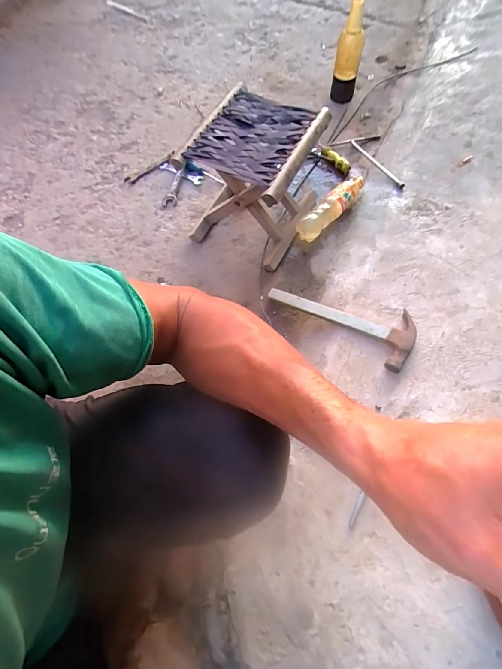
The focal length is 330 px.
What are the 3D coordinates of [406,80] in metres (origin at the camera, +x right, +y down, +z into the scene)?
(0.523, -0.852, 1.109)

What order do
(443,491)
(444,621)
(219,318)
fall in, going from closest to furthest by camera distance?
(443,491) < (219,318) < (444,621)

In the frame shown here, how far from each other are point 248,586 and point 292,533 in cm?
10.3

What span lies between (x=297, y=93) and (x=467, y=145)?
1.954 ft

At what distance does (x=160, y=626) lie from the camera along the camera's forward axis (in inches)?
21.15

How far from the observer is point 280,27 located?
4.284ft

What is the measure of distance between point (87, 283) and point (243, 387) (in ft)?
0.472

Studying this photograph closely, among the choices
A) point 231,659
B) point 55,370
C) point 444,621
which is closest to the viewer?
point 55,370

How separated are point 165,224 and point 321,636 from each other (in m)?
0.934

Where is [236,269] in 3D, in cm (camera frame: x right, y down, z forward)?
(-3.8, -17.0, 87.2)

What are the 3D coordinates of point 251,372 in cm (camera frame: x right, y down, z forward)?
(0.1, 3.0, 26.5)

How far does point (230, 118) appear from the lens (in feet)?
2.363

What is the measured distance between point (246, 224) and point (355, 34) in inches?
23.91

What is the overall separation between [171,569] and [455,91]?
1430mm

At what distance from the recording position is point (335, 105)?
110.9cm

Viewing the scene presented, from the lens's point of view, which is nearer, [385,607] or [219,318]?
[219,318]

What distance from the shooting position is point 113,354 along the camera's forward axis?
254 mm

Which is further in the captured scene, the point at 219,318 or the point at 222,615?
the point at 222,615

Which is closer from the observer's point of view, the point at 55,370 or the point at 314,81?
the point at 55,370

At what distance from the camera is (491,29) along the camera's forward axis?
1100 mm

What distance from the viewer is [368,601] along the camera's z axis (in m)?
0.468

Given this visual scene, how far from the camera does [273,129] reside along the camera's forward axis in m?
0.699

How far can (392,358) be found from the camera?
0.612 meters
